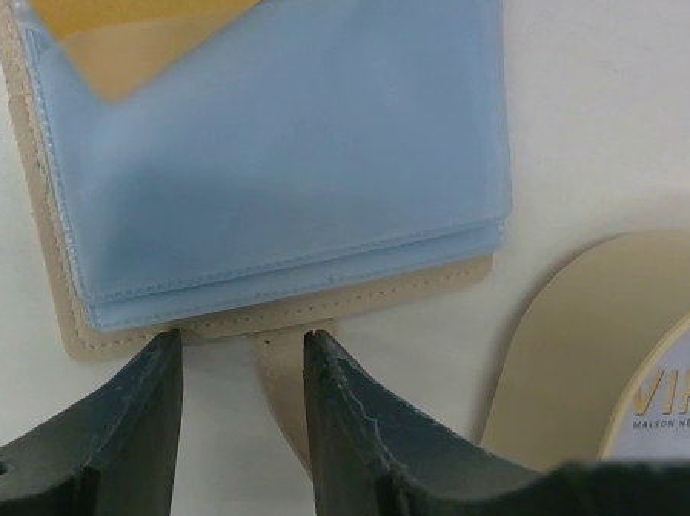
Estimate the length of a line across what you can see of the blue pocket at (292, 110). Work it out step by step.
Real span ≈ 9.8 cm
Edges: (49, 163), (501, 66)
Span in pixels = √((501 − 49)² + (163 − 66)²) = 462 px
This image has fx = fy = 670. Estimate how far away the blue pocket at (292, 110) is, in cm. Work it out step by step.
Depth = focal length × real span / span in pixels = 670 × 9.8 / 462 = 14.2 cm
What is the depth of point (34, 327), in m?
0.14
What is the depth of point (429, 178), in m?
0.14
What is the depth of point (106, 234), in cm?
13.2
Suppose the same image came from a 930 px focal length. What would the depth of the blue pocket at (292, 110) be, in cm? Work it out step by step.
Depth = focal length × real span / span in pixels = 930 × 9.8 / 462 = 19.7 cm
